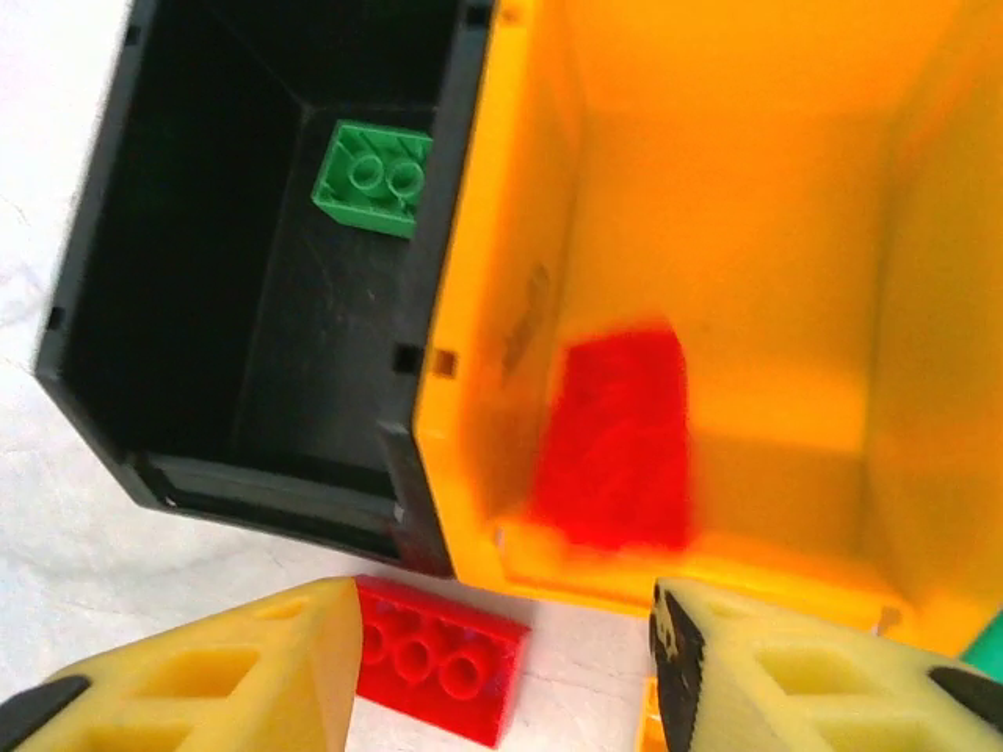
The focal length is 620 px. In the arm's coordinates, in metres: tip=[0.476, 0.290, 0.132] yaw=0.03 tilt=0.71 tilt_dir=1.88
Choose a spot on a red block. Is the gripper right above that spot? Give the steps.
Red block: at (441, 658)
Spot straight below the gripper: (567, 570)
Offset right in the picture ≈ -0.044 m
Offset up in the picture ≈ -0.029 m
Picture right, in the arm's axes = (cos(yaw), sin(yaw)) = (cos(0.03), sin(0.03)) = (1.000, 0.030)
Picture up, in the arm's axes = (-sin(yaw), cos(yaw)) = (-0.030, 1.000)
Move = offset right × picture right + offset up × picture up = -0.044 × (1.000, 0.030) + (-0.029) × (-0.030, 1.000) = (-0.043, -0.030) m
New position = tip + move = (0.476, 0.290) + (-0.043, -0.030) = (0.433, 0.260) m
Length of the move = √((-0.043)² + (-0.030)²) = 0.052 m
Lined up (within 0.02 m)? 0.052 ≥ 0.02, so no
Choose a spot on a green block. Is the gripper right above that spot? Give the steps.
Green block: at (370, 180)
Spot straight below the gripper: (567, 570)
Offset right in the picture ≈ -0.070 m
Offset up in the picture ≈ 0.133 m
Picture right, in the arm's axes = (cos(yaw), sin(yaw)) = (cos(0.03), sin(0.03)) = (1.000, 0.030)
Picture up, in the arm's axes = (-sin(yaw), cos(yaw)) = (-0.030, 1.000)
Move = offset right × picture right + offset up × picture up = -0.070 × (1.000, 0.030) + 0.133 × (-0.030, 1.000) = (-0.074, 0.131) m
New position = tip + move = (0.476, 0.290) + (-0.074, 0.131) = (0.402, 0.421) m
Length of the move = √((-0.074)² + 0.131²) = 0.150 m
Lined up (within 0.02 m)? 0.150 ≥ 0.02, so no
